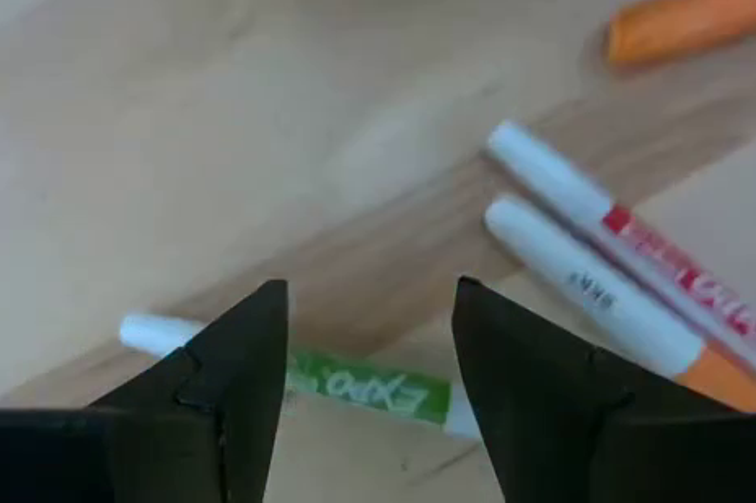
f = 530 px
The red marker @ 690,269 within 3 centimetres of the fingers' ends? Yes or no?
no
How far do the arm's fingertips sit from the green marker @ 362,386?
about 0.8 inches
